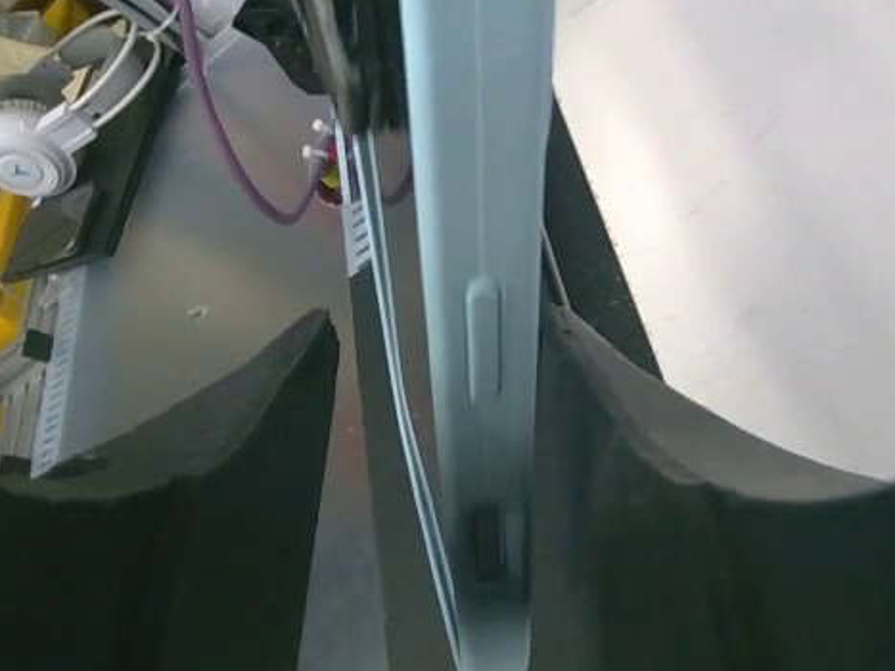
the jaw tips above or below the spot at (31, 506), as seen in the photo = Above.
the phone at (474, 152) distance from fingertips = 9cm.
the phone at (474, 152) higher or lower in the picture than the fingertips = Higher.
